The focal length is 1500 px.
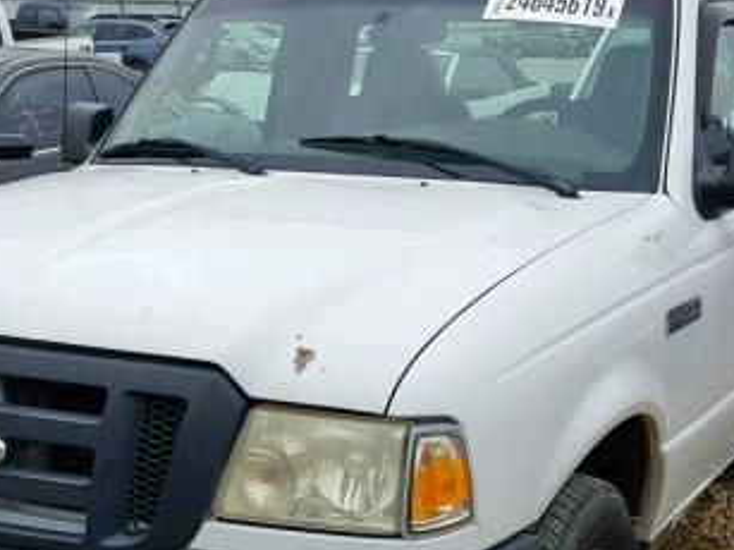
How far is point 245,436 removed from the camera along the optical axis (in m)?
2.52

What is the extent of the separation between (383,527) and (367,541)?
0.04m

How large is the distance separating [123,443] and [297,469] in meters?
0.30

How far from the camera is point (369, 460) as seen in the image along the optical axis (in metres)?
2.49

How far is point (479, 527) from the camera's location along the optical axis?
101 inches

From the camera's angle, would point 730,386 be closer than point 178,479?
No

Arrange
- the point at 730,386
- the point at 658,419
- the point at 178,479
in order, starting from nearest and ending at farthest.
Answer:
the point at 178,479 < the point at 658,419 < the point at 730,386

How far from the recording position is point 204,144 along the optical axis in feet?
13.5

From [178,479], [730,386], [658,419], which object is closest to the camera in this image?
[178,479]

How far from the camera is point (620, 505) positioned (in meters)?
3.07

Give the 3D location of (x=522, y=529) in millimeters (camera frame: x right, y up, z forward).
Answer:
(282, -462, 2715)

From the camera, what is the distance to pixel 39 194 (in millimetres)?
3767

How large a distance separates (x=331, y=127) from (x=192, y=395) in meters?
1.62

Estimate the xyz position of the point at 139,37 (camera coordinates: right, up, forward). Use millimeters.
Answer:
(-4007, 4180, 26629)

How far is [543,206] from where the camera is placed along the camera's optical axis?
3.47 m

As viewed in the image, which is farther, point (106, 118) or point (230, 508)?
point (106, 118)

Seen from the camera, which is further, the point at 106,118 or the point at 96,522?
the point at 106,118

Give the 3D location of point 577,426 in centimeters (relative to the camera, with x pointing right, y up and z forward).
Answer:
(41, -30, 293)

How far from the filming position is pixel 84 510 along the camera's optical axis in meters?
2.55

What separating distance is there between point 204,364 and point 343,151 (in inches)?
57.5

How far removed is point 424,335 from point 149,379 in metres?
0.48

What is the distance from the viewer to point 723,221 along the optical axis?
3.95 meters

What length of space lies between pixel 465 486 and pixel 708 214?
1541 mm
